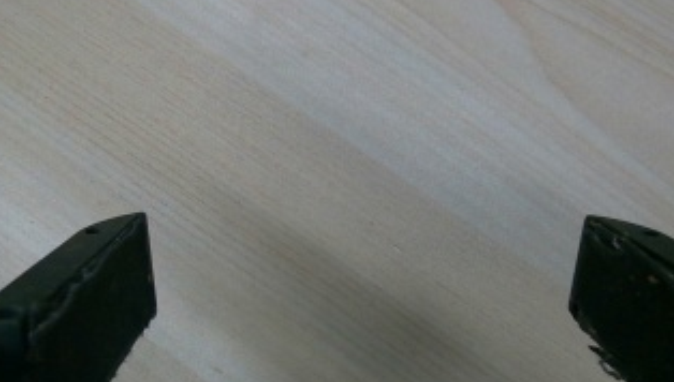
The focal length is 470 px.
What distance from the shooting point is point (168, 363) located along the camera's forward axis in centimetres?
13.1

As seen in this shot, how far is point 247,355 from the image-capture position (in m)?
0.132

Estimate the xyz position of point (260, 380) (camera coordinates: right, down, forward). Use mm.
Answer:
(-22, 54, 131)

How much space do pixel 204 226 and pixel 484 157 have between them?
8.7 centimetres

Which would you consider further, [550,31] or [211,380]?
[550,31]

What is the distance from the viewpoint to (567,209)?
0.143 metres

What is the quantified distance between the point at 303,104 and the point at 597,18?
10.0cm

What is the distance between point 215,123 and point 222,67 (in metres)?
0.018

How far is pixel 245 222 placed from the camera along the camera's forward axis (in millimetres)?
139

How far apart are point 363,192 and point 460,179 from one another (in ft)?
0.098

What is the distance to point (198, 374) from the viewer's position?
0.131 m

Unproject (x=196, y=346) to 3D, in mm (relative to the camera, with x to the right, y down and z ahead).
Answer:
(-41, 45, 132)

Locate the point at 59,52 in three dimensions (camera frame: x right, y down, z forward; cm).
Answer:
(-8.9, -4.4, 14.7)

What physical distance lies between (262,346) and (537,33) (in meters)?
0.130

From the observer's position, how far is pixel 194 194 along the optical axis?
14.0 cm

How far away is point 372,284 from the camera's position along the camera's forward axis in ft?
0.450

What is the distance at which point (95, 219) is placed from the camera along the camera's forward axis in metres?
0.137

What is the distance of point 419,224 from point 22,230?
0.119 meters

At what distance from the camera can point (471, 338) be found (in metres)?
0.135
